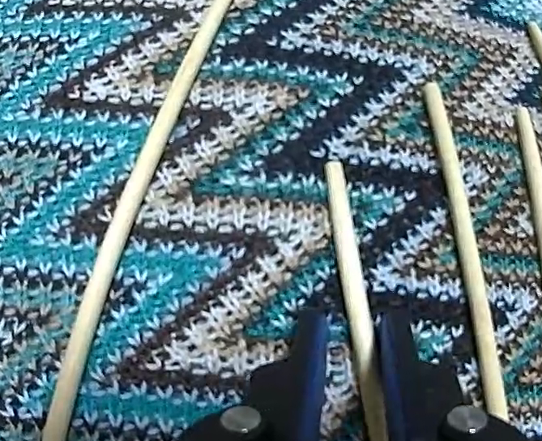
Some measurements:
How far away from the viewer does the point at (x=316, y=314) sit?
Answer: 4.7 inches
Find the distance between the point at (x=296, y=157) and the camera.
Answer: 5.4 inches
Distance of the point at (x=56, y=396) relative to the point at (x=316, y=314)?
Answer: 2.6 inches
